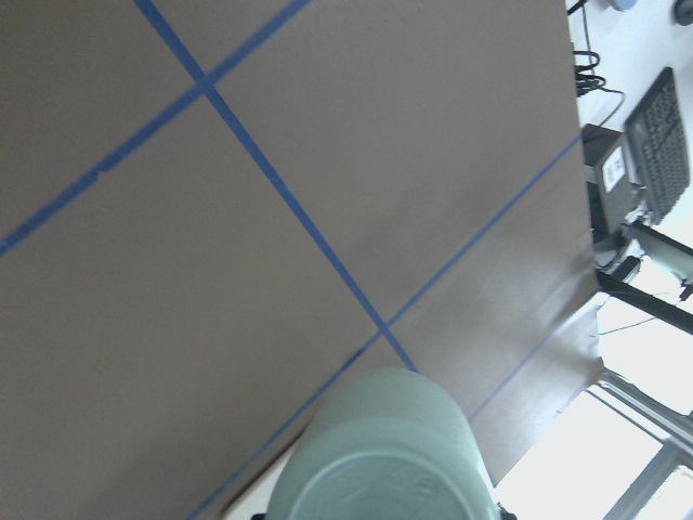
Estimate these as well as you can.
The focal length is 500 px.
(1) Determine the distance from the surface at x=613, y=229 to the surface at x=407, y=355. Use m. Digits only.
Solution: 0.587
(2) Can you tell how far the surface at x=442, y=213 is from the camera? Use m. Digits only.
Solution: 0.624
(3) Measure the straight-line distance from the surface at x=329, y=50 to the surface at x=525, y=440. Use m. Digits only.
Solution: 1.025
